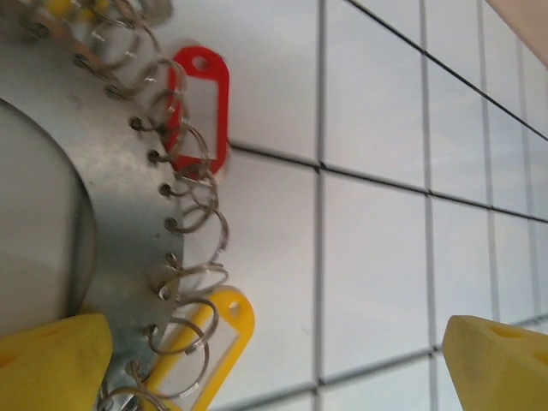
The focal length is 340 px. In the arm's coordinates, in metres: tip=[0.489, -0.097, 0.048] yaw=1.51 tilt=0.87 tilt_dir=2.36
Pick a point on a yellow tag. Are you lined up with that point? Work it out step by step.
Yellow tag: pixel (226, 330)
Spot straight below the gripper: (213, 314)
Gap right in the image ~ 0.005 m
Gap up in the image ~ -0.007 m
Image right, in the arm's axes = (cos(yaw), sin(yaw)) = (cos(1.51), sin(1.51)) = (0.061, 0.998)
Image up, in the arm's axes = (-sin(yaw), cos(yaw)) = (-0.998, 0.061)
Move = gap right * image right + gap up * image up = 0.005 * (0.061, 0.998) + (-0.007) * (-0.998, 0.061) = (0.007, 0.005) m
New position = tip + move = (0.489, -0.097) + (0.007, 0.005) = (0.496, -0.092) m
Length of the move = sqrt(0.007**2 + 0.005**2) = 0.009 m
Lined up (within 0.02 m)? 0.009 < 0.02, so yes
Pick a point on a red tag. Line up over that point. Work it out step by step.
Red tag: pixel (201, 107)
Spot straight below the gripper: (213, 314)
Gap right in the image ~ -0.009 m
Gap up in the image ~ 0.077 m
Image right, in the arm's axes = (cos(yaw), sin(yaw)) = (cos(1.51), sin(1.51)) = (0.061, 0.998)
Image up, in the arm's axes = (-sin(yaw), cos(yaw)) = (-0.998, 0.061)
Move = gap right * image right + gap up * image up = -0.009 * (0.061, 0.998) + 0.077 * (-0.998, 0.061) = (-0.077, -0.004) m
New position = tip + move = (0.489, -0.097) + (-0.077, -0.004) = (0.412, -0.101) m
Length of the move = sqrt((-0.077)**2 + (-0.004)**2) = 0.077 m
Lined up before moving (within 0.02 m)? 0.077 >= 0.02, so no
